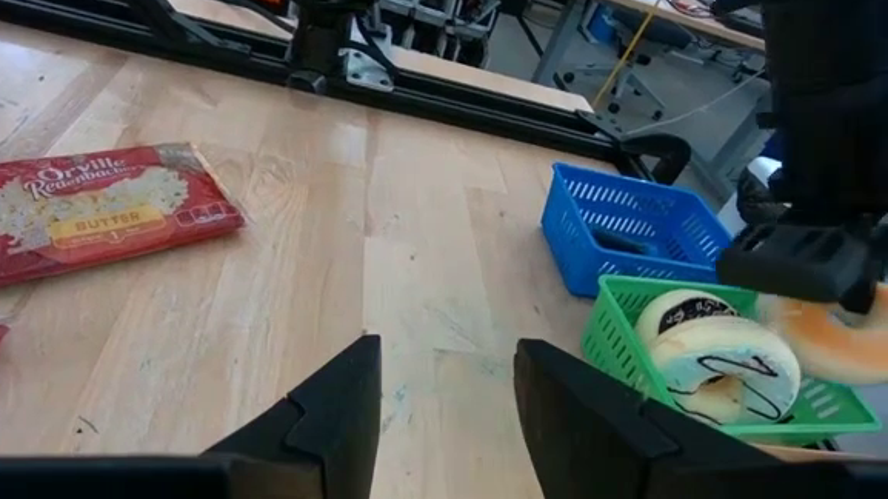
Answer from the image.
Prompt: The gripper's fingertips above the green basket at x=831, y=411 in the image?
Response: Yes.

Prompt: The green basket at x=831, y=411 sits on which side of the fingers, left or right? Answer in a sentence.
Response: The green basket lies to the gripper's right.

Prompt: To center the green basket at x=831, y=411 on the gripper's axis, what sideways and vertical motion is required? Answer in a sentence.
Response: Aligning the claw with the green basket at x=831, y=411 in gripper coordinates takes 268 millimeters right and 142 millimeters down.

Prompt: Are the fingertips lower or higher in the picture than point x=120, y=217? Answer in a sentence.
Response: The fingertips are lower in the picture.

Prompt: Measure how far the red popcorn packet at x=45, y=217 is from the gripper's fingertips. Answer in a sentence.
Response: From the end effector fingertips to the red popcorn packet at x=45, y=217 it is 286 millimeters.

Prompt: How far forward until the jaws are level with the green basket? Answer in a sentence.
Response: The approach-axis offset between the TCP and the green basket is 170 millimeters.

